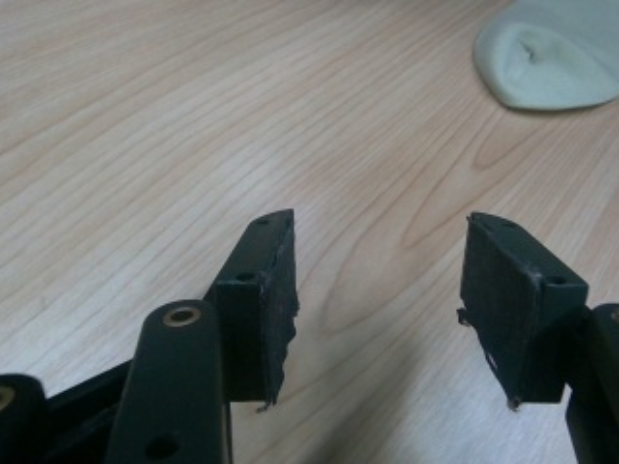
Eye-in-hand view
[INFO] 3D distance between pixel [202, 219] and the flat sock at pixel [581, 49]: 19.3 centimetres
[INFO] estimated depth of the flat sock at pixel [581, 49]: 19.1 centimetres
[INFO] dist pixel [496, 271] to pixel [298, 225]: 7.0 centimetres
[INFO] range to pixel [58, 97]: 16.3 centimetres
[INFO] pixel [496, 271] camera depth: 8.2 centimetres
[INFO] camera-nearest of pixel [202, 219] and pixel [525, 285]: Pixel [525, 285]
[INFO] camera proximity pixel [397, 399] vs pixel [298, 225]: Pixel [397, 399]
